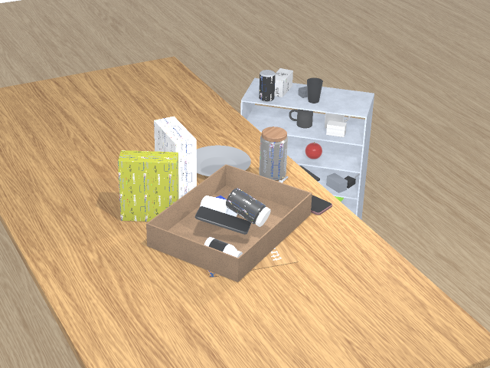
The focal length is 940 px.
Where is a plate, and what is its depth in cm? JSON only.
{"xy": [220, 157], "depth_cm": 306.3}
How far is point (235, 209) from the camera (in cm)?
264.1
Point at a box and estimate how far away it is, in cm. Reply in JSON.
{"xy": [147, 183], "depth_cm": 266.8}
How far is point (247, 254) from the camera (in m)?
2.494
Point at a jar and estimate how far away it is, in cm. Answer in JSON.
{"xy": [273, 153], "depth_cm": 289.8}
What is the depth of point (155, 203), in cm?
270.2
